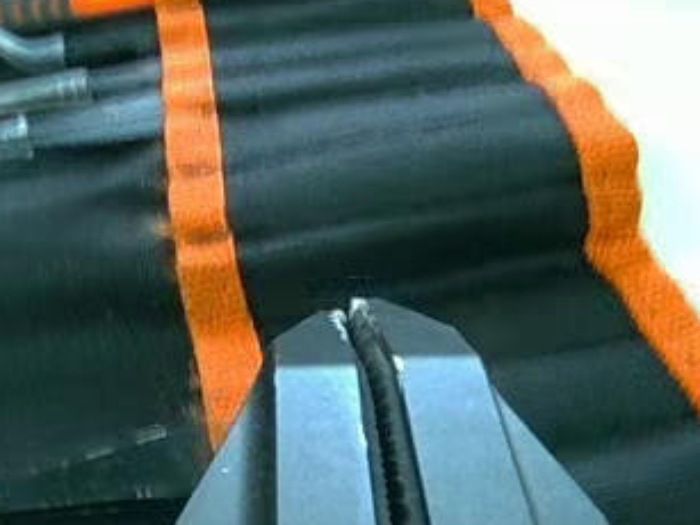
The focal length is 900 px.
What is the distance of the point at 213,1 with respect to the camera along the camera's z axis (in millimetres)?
204

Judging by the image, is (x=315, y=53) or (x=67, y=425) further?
(x=315, y=53)

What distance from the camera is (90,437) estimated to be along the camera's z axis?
13.1cm

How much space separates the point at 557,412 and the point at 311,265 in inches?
1.77

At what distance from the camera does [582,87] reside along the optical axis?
0.556 feet

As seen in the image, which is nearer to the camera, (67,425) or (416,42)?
(67,425)

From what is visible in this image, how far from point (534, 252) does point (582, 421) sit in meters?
0.033

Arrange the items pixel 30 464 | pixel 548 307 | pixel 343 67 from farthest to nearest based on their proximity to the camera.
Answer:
pixel 343 67 → pixel 548 307 → pixel 30 464

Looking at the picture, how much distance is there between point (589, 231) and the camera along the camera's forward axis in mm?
157

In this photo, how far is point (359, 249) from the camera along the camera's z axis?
0.492 feet

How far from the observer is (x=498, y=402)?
0.076 meters

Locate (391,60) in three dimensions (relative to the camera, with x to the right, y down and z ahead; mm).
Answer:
(8, -42, 190)

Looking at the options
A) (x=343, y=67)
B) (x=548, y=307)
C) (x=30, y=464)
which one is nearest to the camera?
(x=30, y=464)

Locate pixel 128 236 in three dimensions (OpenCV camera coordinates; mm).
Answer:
(-39, -5, 153)

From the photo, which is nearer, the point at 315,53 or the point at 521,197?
the point at 521,197

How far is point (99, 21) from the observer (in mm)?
201

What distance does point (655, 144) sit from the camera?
17.1 cm

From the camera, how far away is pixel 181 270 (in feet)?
0.483

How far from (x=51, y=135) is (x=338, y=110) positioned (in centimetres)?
5.8

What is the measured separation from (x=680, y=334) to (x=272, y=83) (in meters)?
0.091

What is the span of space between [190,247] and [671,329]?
7.8 cm

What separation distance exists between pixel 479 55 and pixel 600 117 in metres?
0.036

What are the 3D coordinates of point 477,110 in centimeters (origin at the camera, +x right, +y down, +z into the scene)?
(2.3, -2.8, 17.0)
